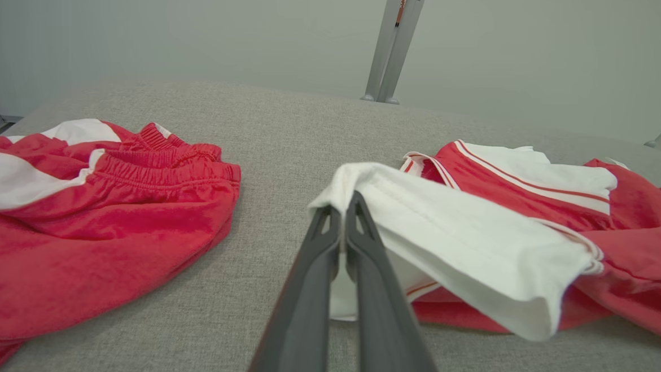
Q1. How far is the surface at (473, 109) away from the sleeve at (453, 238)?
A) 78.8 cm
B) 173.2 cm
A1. A) 78.8 cm

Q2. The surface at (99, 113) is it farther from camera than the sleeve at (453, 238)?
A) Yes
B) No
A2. A) Yes

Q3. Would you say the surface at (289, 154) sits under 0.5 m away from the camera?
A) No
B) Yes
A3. B) Yes

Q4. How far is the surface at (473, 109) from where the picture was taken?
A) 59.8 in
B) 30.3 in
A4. B) 30.3 in

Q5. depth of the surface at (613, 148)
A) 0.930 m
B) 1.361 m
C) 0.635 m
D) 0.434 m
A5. D) 0.434 m

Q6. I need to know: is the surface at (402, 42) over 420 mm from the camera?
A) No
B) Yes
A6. B) Yes

